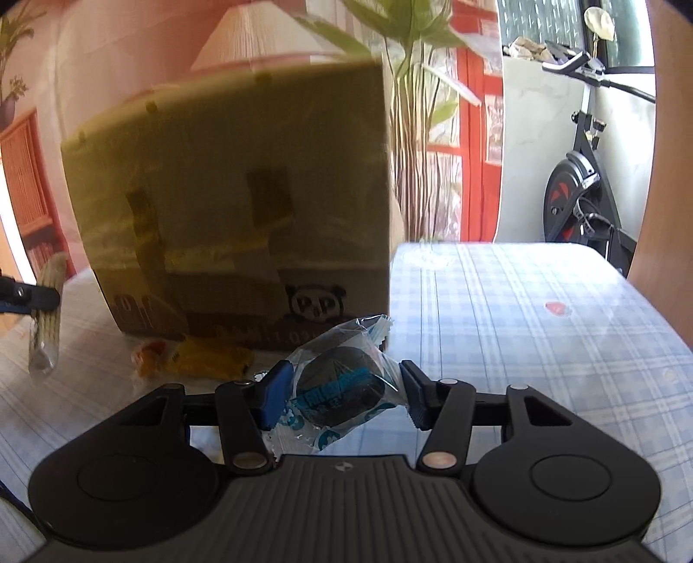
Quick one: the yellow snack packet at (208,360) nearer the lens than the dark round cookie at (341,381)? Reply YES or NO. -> NO
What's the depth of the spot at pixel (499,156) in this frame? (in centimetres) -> Depth: 61.3 centimetres.
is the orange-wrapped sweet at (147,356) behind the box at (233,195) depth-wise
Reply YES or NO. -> YES
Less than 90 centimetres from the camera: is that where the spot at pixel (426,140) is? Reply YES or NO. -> YES
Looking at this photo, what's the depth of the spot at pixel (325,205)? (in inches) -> That's 8.0 inches.
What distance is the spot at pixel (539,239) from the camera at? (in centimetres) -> Its depth is about 151.8 centimetres.
